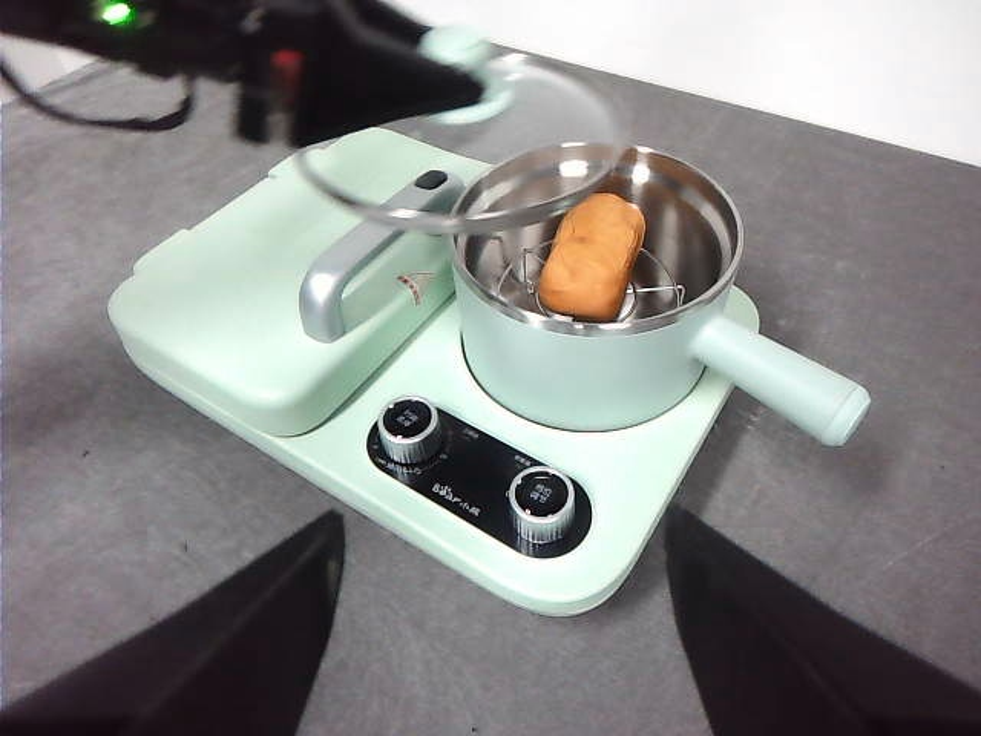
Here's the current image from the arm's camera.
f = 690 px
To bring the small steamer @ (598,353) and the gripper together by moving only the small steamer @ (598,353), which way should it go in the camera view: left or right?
Left
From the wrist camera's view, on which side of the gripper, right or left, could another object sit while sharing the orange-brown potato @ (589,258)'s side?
Right
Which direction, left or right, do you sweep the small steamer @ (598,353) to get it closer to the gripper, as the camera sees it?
Left
